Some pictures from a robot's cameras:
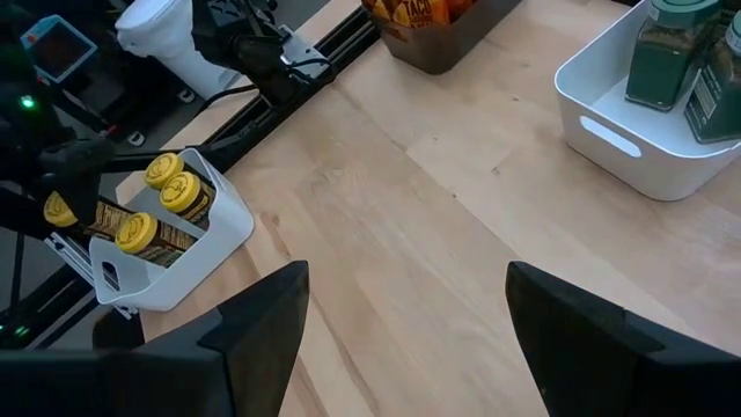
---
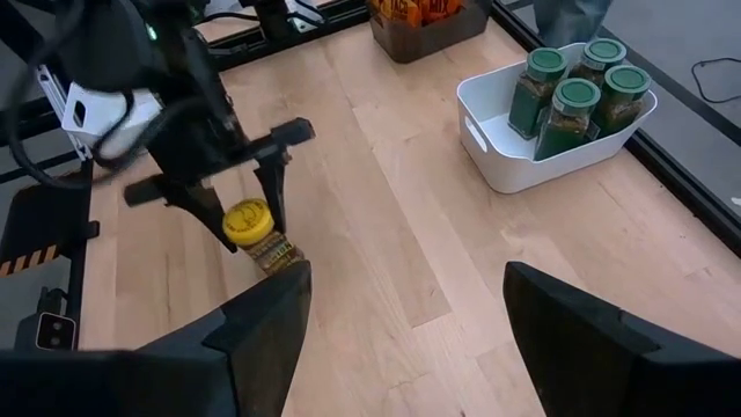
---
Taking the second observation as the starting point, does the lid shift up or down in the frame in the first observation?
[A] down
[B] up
[A]
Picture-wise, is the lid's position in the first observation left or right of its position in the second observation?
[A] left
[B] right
[A]
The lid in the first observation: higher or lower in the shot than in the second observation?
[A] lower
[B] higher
[A]
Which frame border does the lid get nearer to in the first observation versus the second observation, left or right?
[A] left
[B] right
[A]
